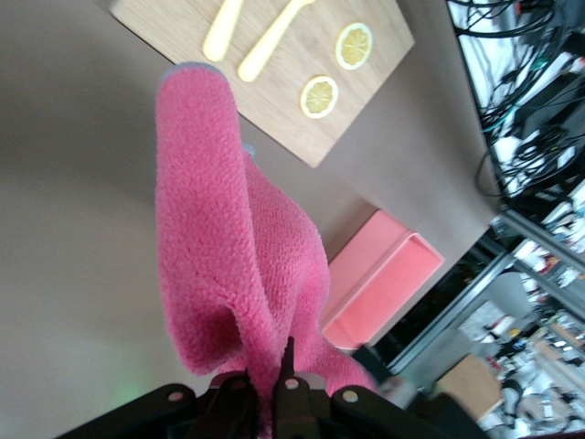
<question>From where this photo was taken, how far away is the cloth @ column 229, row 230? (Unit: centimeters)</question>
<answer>11.9</answer>
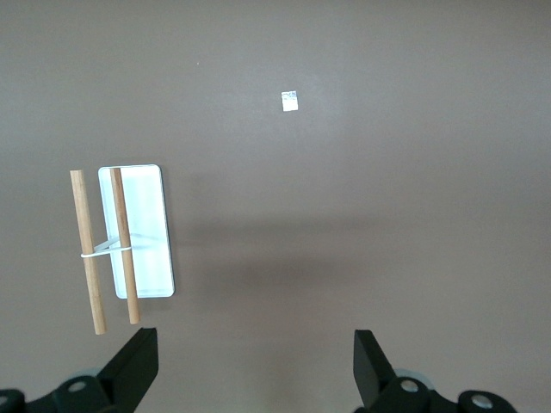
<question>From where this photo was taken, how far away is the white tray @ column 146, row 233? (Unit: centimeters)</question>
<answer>58.4</answer>
